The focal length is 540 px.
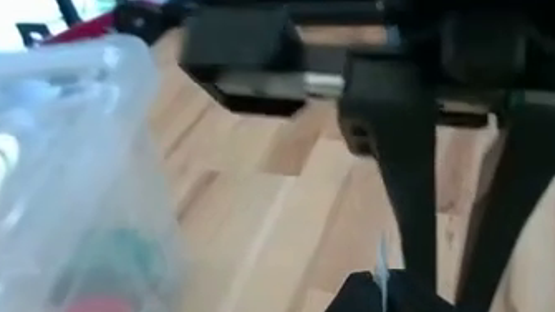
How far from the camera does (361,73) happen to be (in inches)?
6.59

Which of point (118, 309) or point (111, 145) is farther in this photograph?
point (118, 309)

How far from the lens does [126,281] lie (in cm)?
30.9

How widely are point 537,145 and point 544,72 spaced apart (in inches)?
0.98

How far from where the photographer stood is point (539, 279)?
1.046 feet

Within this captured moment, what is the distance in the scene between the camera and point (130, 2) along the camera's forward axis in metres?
0.754

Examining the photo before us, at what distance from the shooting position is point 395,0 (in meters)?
0.162

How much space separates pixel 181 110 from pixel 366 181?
232 millimetres

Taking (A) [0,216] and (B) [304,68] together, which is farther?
(A) [0,216]

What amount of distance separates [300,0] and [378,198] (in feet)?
1.313

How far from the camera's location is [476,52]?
15.4 centimetres

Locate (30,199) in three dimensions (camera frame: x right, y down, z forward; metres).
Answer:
(-0.095, 0.017, 0.214)

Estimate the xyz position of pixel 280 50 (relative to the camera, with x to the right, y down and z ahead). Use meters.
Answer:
(0.001, -0.033, 0.171)

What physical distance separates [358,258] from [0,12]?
13.224 ft

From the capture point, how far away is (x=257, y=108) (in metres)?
0.206

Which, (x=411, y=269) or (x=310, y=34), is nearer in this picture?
(x=411, y=269)

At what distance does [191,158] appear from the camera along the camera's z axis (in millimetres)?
494
